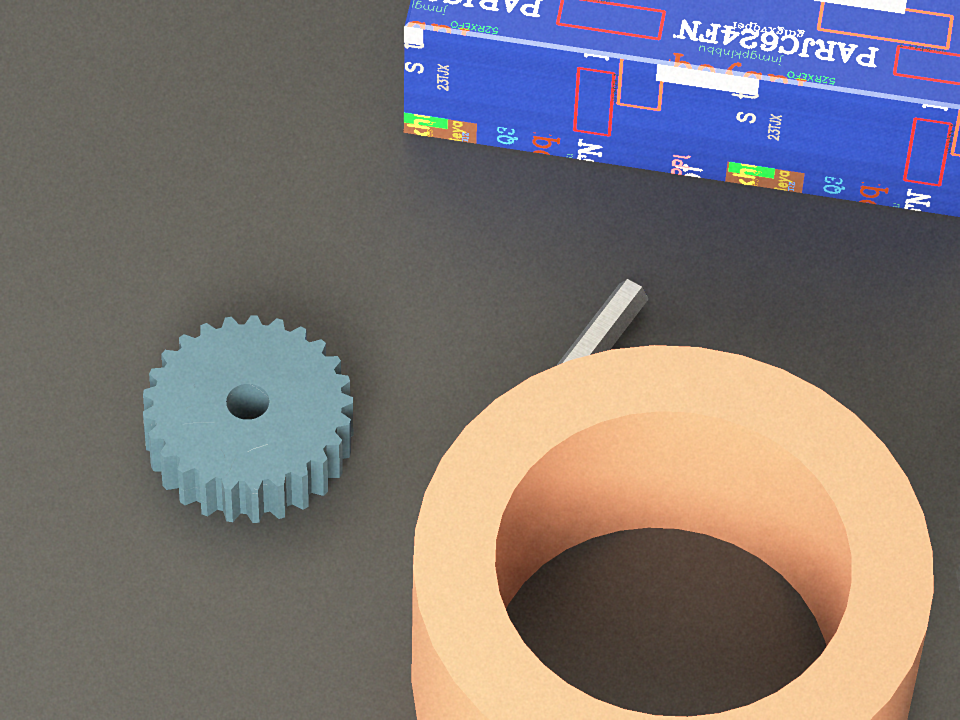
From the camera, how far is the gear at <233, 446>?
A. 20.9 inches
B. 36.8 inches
B

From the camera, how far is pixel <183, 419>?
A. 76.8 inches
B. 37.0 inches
B

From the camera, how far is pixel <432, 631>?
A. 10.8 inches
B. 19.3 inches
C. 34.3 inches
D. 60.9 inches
C

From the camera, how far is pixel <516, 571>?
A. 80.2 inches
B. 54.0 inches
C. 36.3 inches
C

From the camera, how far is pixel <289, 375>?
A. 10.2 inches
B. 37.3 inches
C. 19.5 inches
B

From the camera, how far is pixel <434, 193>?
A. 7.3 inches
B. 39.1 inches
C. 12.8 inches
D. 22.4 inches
B

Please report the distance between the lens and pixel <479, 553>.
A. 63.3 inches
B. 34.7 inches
B

